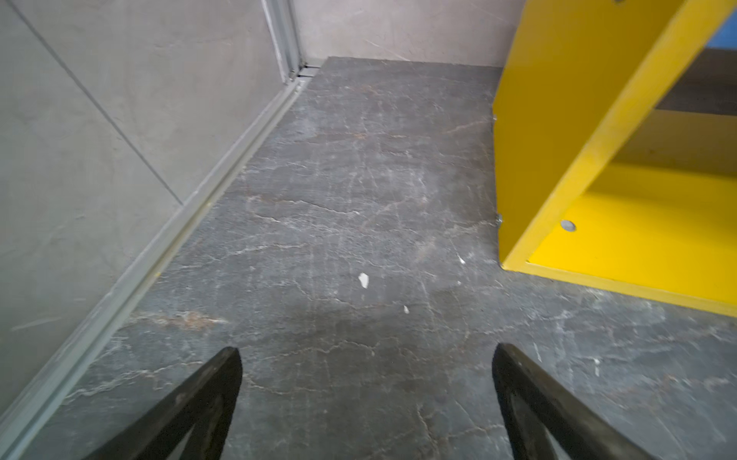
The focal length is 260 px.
Query: how far away is the surface at column 303, row 376 from the surface at column 209, row 373
Report lengths in cm. Format: JSON
Result: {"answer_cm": 8.2}
Query: how far between the surface at column 131, row 234 and the surface at column 394, row 191
Report lengths in cm. Format: JSON
Result: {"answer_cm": 25.5}
Query: The surface at column 308, row 58 is how far from the surface at column 368, row 404? Report lengths in cm. Format: JSON
Result: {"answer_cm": 46.6}
Query: Which one is farther, camera-wise: the surface at column 308, row 58 or the surface at column 368, row 404? Format: JSON
Result: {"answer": "surface at column 308, row 58"}
Query: From where the camera sits, does the surface at column 131, row 234 lie nearer than the surface at column 209, row 373? Format: JSON
Result: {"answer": false}
